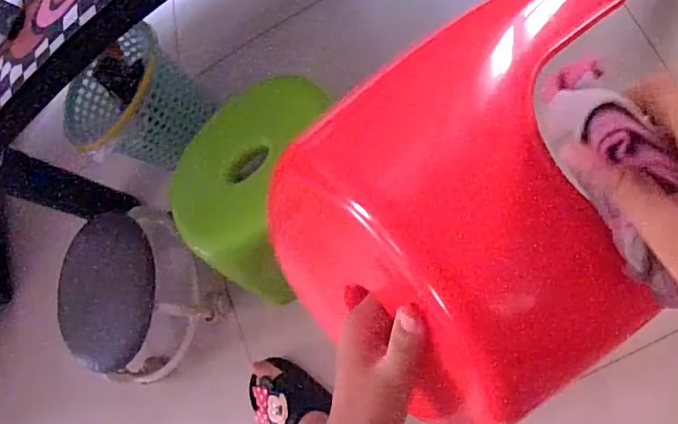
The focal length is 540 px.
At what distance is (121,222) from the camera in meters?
0.822

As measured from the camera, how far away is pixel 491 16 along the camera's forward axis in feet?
0.995

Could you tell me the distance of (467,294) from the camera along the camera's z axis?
0.922 feet

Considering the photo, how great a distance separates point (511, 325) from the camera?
0.916 ft

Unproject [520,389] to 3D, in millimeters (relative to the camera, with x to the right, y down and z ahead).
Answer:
(101, 102, 286)

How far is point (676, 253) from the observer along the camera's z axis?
0.189 meters

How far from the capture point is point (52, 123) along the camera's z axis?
85.0 centimetres

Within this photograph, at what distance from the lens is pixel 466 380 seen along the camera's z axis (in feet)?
0.941

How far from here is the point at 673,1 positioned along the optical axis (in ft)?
2.328

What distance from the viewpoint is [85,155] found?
2.726ft
